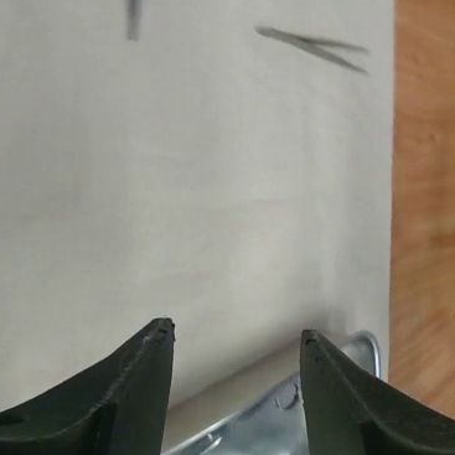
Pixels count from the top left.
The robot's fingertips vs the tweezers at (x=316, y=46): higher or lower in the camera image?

lower

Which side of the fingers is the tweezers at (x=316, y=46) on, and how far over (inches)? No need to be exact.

2 inches to the right

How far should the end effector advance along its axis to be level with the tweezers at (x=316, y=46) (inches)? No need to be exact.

11 inches

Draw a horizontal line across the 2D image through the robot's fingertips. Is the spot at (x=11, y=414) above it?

no

